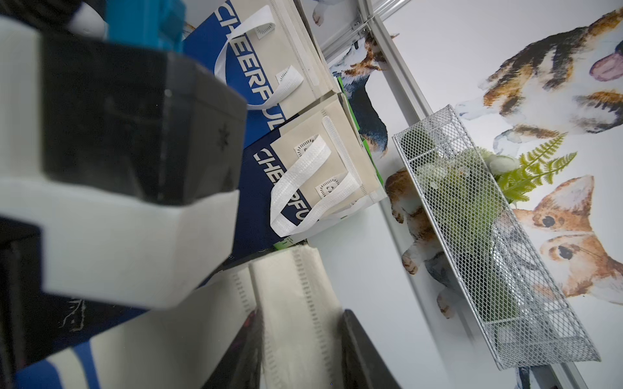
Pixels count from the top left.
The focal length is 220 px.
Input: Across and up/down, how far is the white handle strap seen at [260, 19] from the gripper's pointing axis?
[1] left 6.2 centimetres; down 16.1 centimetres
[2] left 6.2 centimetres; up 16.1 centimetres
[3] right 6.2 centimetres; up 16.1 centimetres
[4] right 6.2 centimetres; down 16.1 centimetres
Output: 2
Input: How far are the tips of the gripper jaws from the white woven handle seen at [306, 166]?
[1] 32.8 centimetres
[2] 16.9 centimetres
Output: 2
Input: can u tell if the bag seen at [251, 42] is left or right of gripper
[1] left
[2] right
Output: 1
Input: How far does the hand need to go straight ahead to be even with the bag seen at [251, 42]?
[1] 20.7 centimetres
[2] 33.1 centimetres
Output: 2
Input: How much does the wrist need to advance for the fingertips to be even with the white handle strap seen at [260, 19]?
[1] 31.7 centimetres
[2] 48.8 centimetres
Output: 1
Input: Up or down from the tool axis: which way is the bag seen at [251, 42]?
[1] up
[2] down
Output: 1
